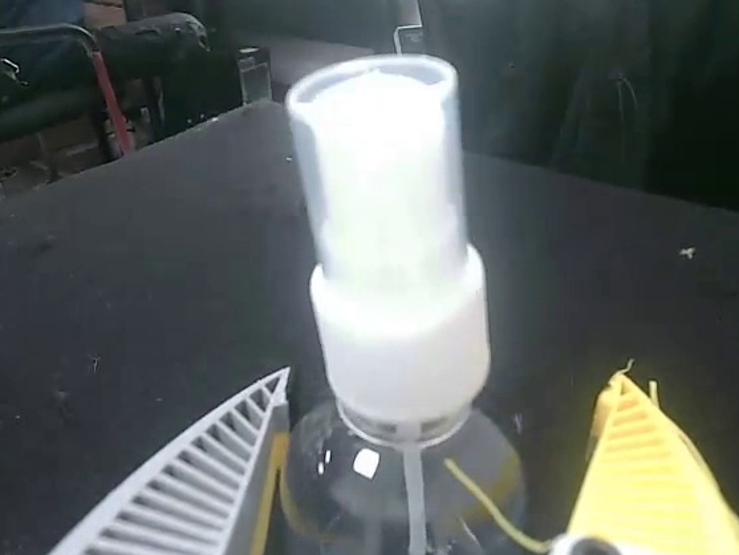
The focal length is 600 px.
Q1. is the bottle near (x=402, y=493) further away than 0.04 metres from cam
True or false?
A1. True.

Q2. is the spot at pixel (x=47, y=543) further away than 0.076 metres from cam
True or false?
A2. True.

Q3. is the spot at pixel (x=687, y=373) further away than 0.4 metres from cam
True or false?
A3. False.

